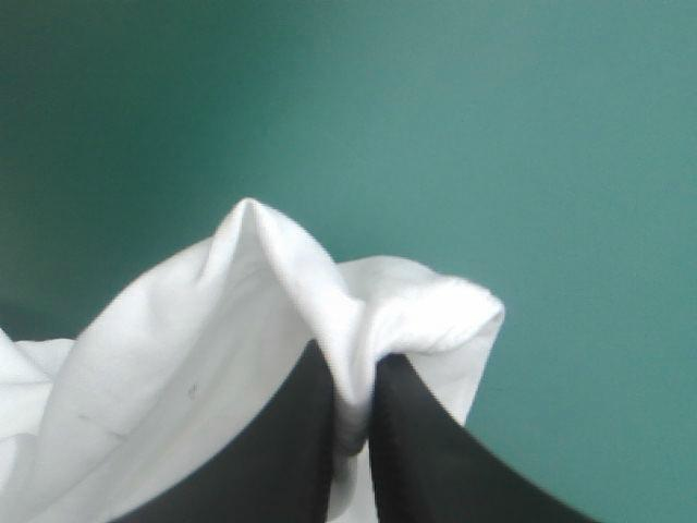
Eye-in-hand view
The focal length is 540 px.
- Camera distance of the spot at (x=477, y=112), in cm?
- approximately 19.9 cm
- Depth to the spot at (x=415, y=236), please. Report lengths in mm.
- approximately 196 mm
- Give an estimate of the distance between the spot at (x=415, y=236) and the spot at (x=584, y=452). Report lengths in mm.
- approximately 97 mm
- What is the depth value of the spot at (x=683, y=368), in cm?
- approximately 19.6 cm
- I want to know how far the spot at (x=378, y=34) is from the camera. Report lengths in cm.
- approximately 19.8 cm
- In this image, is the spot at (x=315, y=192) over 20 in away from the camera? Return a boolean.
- false
